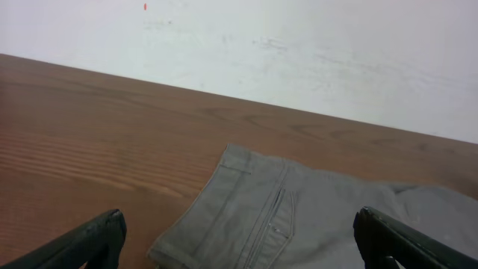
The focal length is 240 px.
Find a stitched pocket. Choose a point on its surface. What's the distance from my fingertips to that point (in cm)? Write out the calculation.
Where the fingertips would meet: pixel (238, 220), depth ≈ 9.5 cm
Stitched pocket: pixel (278, 235), depth ≈ 29.6 cm
Ahead = object depth - fingertip depth = 29.6 - 9.5 = 20.1 cm
Right of the fingertips ≈ 4.6 cm
Down from the fingertips ≈ 8.8 cm
Straight-line distance = √(ahead² + right² + down²) = √(20.1² + 4.6² + 8.8²) = 22.4 cm
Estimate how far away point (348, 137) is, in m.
0.555
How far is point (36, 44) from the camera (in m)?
0.533
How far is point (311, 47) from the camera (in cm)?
54.8
